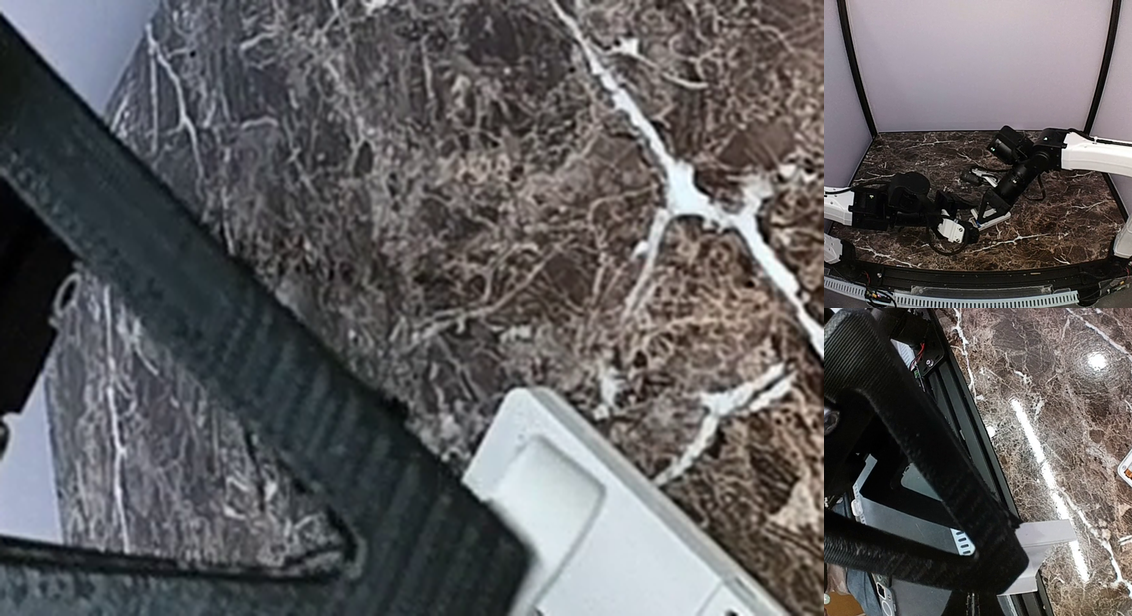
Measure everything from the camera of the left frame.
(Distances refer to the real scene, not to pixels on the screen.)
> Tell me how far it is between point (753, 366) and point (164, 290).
221 mm.
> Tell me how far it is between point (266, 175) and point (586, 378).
250 mm.
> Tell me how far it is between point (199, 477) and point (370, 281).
186 mm.
